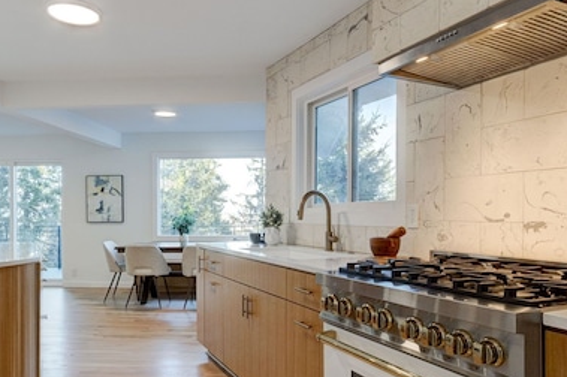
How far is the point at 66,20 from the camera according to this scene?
2730 millimetres

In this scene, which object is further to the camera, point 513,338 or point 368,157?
point 368,157

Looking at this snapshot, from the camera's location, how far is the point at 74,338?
406cm

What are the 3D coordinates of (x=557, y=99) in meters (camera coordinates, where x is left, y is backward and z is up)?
(-0.94, -1.75, 0.31)

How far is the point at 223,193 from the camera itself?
7115 millimetres

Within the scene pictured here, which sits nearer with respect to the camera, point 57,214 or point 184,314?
point 184,314

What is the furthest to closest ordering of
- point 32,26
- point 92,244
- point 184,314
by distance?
point 92,244
point 184,314
point 32,26

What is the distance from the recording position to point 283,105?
12.1 feet

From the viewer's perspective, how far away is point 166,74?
4.12m

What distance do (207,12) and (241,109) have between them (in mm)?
2637

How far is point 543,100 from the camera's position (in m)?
1.79

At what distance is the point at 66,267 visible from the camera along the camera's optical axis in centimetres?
696

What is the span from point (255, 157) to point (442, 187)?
5044 millimetres

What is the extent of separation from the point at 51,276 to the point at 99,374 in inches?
180

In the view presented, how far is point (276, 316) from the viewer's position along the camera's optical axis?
2.38 m

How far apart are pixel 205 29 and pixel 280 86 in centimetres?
85

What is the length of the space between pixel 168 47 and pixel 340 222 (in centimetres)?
181

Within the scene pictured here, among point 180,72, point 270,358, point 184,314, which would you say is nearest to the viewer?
point 270,358

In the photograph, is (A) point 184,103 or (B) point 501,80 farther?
(A) point 184,103

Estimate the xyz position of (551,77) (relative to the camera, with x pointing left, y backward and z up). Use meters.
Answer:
(-0.93, -1.77, 0.39)

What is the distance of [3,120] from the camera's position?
555 cm

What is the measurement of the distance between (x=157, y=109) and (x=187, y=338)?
259 cm

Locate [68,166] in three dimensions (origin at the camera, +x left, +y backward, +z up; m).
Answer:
(3.42, -7.05, 0.34)
